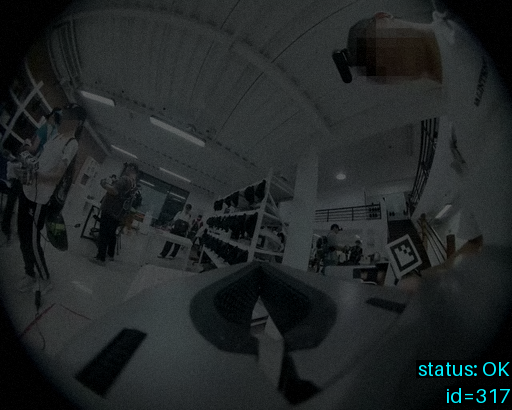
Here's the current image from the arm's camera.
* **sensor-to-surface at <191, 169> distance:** 3.85 m
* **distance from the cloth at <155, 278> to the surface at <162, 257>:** 2.55 m
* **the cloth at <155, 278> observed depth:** 0.59 m
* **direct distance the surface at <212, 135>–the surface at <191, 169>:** 2.09 m
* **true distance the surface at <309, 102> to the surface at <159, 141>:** 3.73 m
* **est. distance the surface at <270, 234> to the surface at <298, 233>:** 0.34 m
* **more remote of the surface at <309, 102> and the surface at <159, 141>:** The surface at <159, 141>
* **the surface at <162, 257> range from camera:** 2.36 m
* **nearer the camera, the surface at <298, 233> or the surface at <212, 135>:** The surface at <298, 233>
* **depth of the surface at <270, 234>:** 1.42 m
